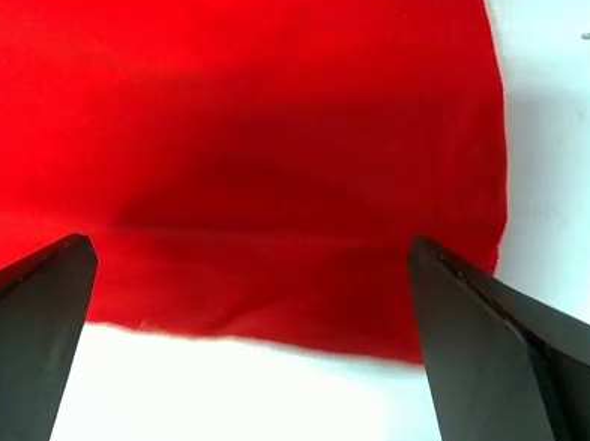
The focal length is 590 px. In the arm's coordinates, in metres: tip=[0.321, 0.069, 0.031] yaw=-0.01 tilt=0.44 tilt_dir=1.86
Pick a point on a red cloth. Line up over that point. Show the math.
Red cloth: at (189, 41)
Going straight down, the gripper lands at: (264, 207)
Gap right in the picture ≈ -0.018 m
Gap up in the picture ≈ 0.047 m
Picture right, in the arm's axes = (cos(yaw), sin(yaw)) = (cos(-0.01), sin(-0.01)) = (1.000, -0.010)
Picture up, in the arm's axes = (-sin(yaw), cos(yaw)) = (0.010, 1.000)
Move = gap right × picture right + gap up × picture up = -0.018 × (1.000, -0.010) + 0.047 × (0.010, 1.000) = (-0.018, 0.047) m
Goal = tip + move = (0.321, 0.069) + (-0.018, 0.047) = (0.303, 0.116) m
Distance to move = √((-0.018)² + 0.047²) = 0.050 m
Lined up to begin with (within 0.02 m)? 0.050 ≥ 0.02, so no
